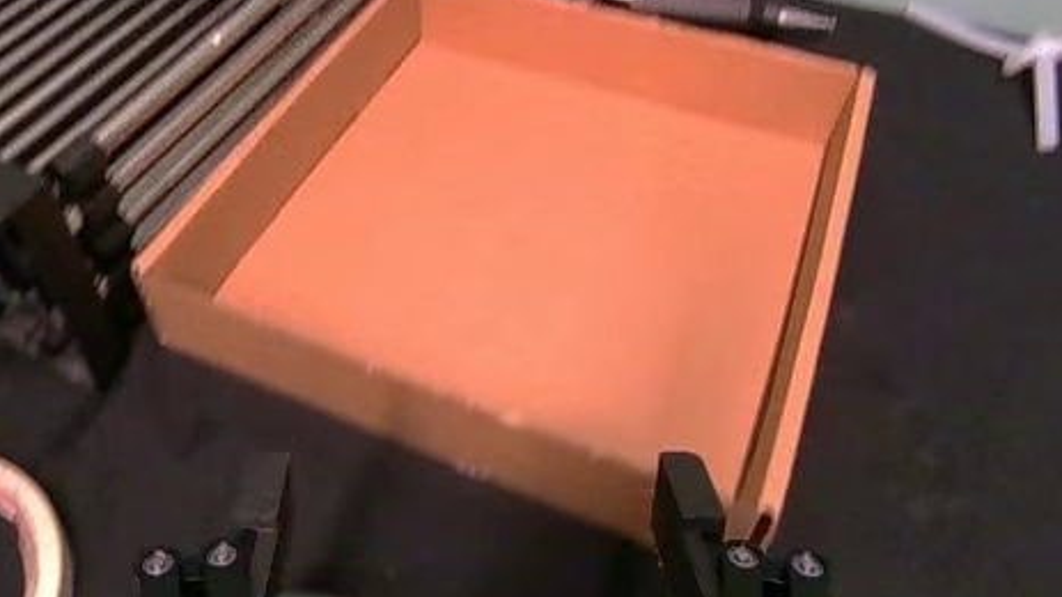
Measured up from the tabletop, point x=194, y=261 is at 2.3 centimetres.
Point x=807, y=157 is 0.0 centimetres above the tabletop.
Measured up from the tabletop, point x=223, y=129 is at 4.6 centimetres.
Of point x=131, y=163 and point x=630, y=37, point x=131, y=163 is higher.
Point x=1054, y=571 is 0.0 centimetres above the tabletop.
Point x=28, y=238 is 7.6 centimetres above the tabletop.
